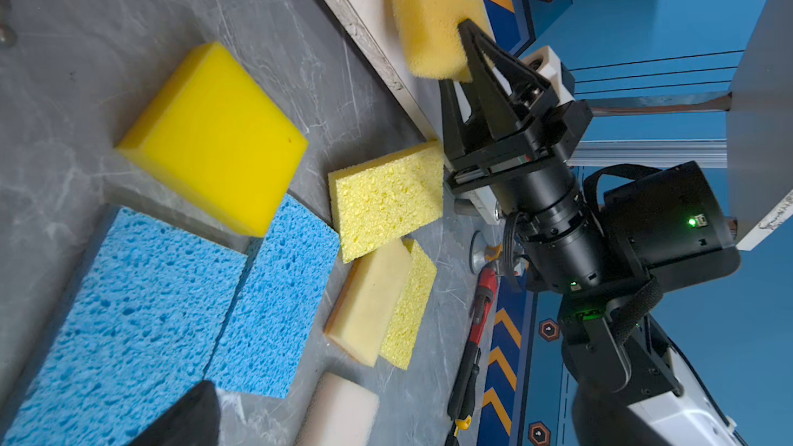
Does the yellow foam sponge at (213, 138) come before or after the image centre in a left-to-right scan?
before

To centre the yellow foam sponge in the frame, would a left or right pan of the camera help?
left

